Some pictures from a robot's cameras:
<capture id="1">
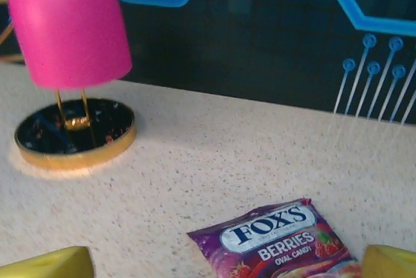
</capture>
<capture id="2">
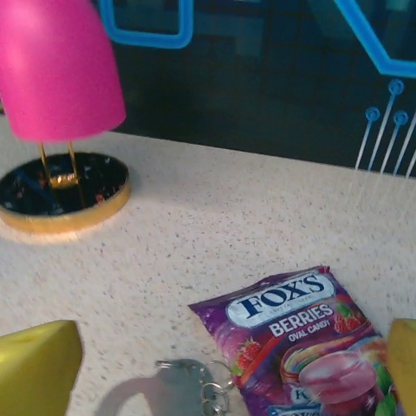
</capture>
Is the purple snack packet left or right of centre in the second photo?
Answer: Right.
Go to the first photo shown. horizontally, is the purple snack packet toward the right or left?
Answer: Right.
